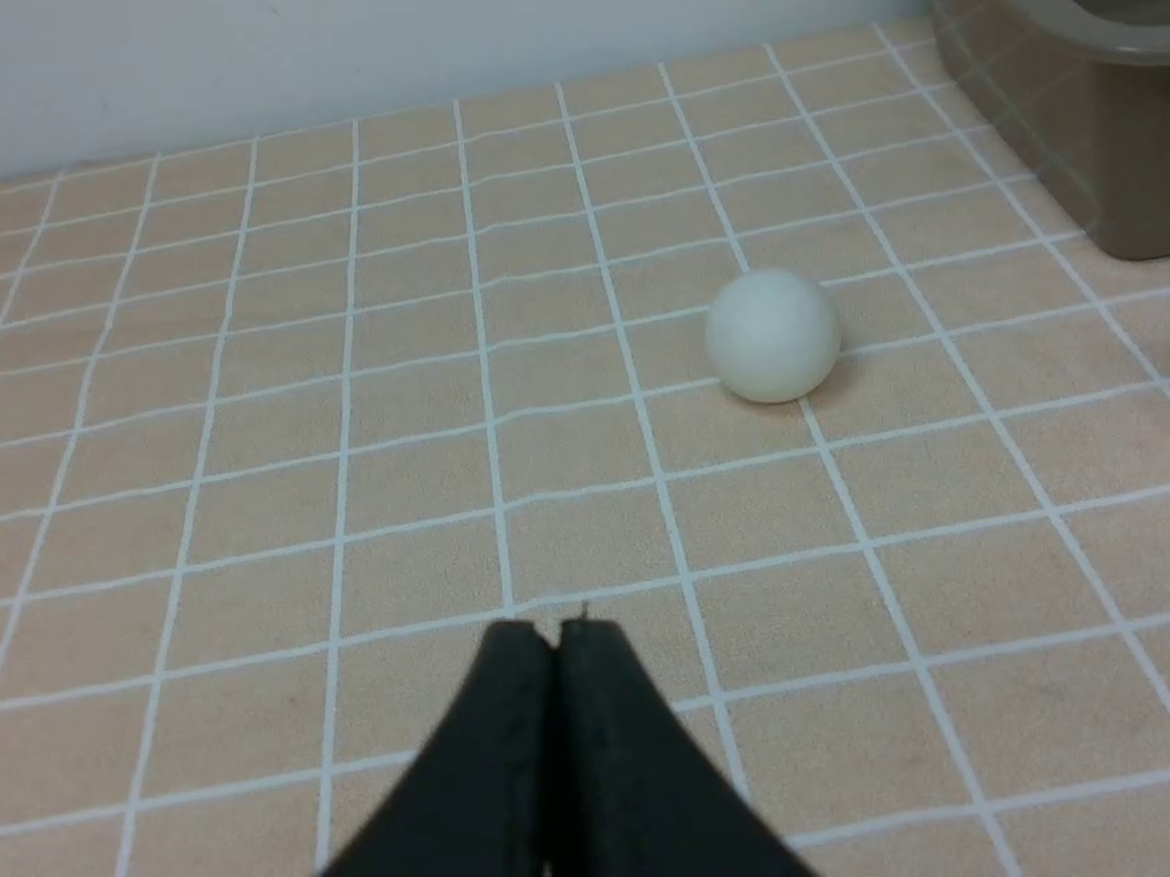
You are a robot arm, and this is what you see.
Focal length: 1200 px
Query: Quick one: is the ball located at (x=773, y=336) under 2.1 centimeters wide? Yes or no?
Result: no
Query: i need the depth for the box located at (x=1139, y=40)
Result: Roughly 31.3 centimeters from the viewpoint.
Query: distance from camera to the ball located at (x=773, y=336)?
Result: Maybe 34.2 centimeters.
